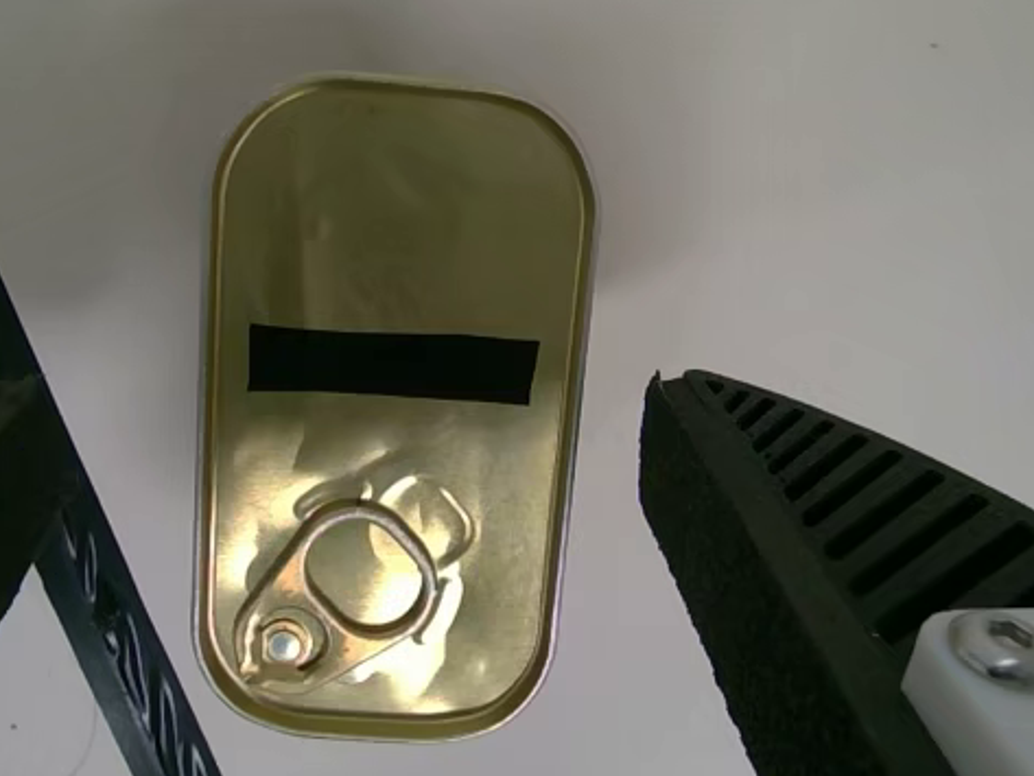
Operator: Width across the tin, please.
Robot: Around 57 millimeters
Operator: Let me know the length of the tin.
Robot: Around 101 millimeters
